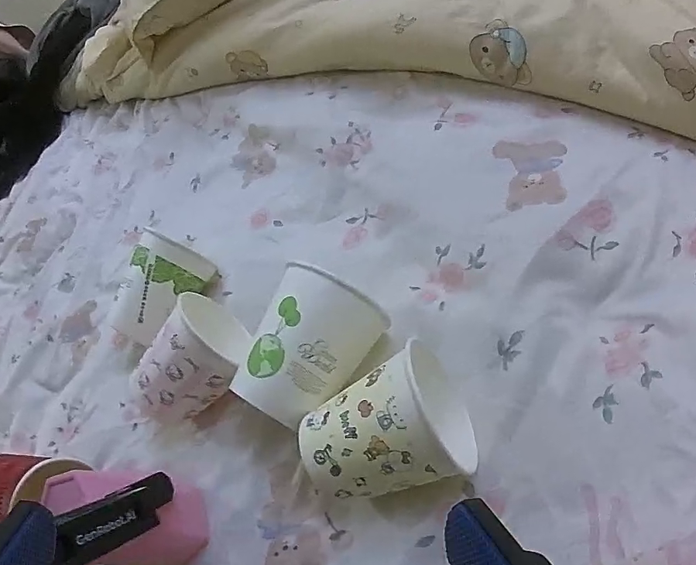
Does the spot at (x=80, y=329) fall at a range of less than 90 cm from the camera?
Yep.
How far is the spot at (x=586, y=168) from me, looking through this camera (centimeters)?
28.2 cm.
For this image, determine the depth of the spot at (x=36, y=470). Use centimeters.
24.9 cm.
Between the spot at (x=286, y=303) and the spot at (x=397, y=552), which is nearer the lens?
The spot at (x=397, y=552).
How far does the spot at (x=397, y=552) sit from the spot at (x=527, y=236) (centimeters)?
19.4 cm.
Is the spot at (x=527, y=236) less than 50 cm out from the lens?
Yep.
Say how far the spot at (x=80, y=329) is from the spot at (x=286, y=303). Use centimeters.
28.5 cm.
